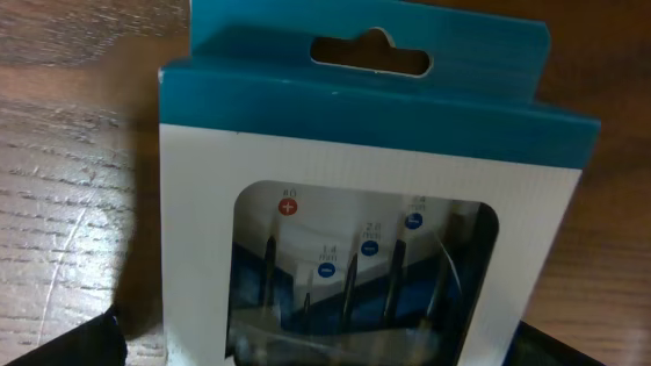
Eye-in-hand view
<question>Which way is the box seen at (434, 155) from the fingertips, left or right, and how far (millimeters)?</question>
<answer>23 right</answer>
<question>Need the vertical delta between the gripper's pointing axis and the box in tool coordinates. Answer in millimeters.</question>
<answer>53 up</answer>
